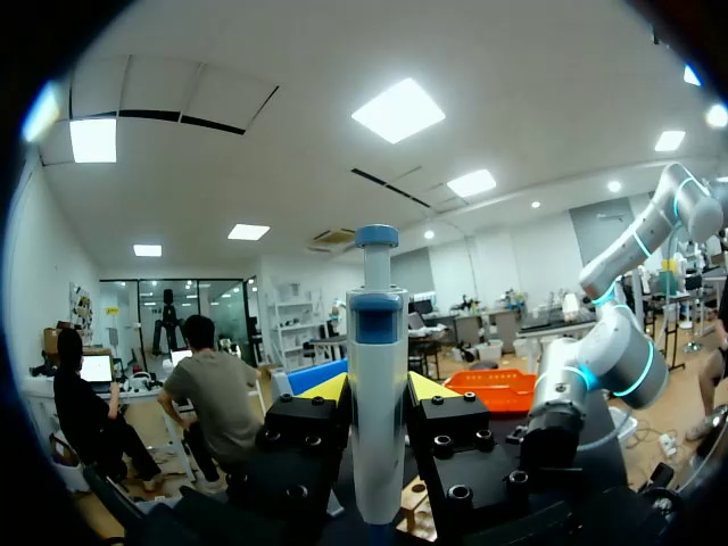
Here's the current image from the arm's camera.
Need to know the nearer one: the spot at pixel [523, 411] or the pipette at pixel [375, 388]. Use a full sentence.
The nearer to the camera, of the spot at pixel [523, 411] and the pipette at pixel [375, 388], is the pipette at pixel [375, 388].
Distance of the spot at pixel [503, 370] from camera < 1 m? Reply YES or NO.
YES
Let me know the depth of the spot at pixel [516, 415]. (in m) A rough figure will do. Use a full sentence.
The camera is separated from the spot at pixel [516, 415] by 0.52 m.
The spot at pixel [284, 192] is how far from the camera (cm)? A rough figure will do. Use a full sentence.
The spot at pixel [284, 192] is at a depth of 265 cm.
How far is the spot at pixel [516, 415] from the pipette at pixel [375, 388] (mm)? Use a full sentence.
distance from the spot at pixel [516, 415] to the pipette at pixel [375, 388] is roughly 668 mm
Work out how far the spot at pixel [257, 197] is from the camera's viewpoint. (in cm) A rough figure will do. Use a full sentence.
From the lens, the spot at pixel [257, 197] is about 258 cm away.
